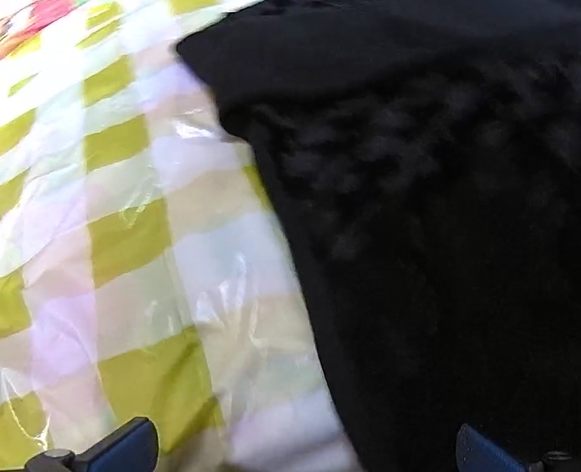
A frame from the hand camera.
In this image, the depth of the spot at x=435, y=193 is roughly 246 millimetres.
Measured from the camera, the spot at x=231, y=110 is 325 millimetres away.
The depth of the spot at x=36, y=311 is 249 millimetres.
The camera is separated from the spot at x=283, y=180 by 273 millimetres.
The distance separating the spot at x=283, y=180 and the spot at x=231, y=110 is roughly 86 millimetres.
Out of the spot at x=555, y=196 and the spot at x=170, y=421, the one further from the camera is the spot at x=555, y=196.
